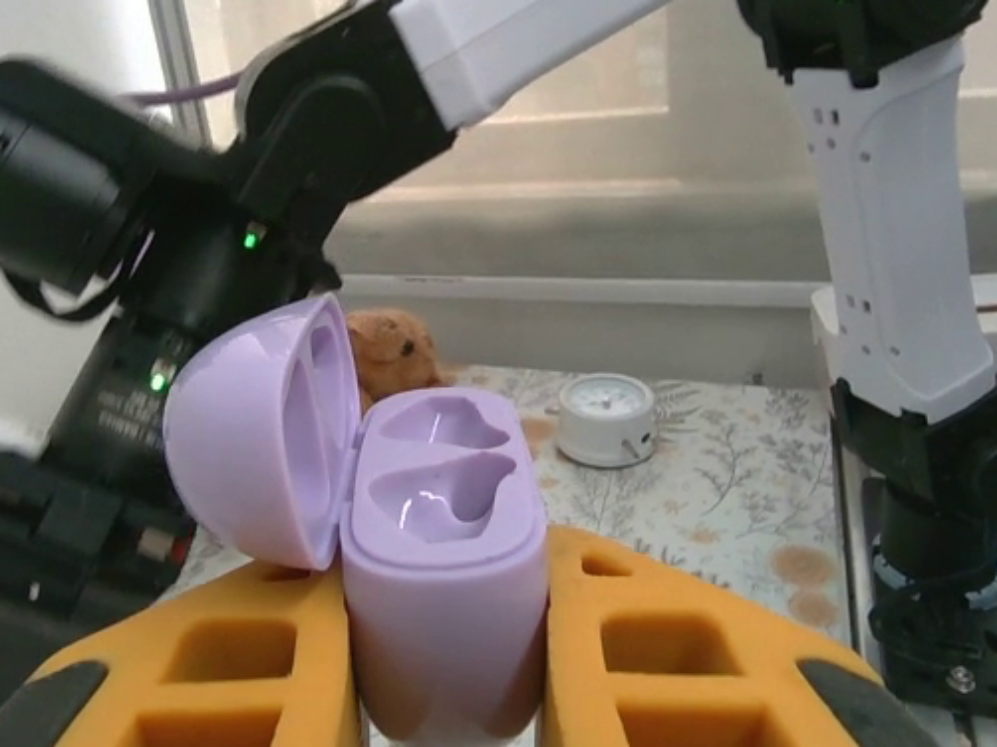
The lid at pixel (265, 420) has a width of 2 cm.
Straight-line distance, the brown teddy bear at pixel (396, 360) to the lilac charging case at pixel (424, 489): 69 cm.
Comparing the lilac charging case at pixel (424, 489) and the brown teddy bear at pixel (396, 360), the more distant object is the brown teddy bear.
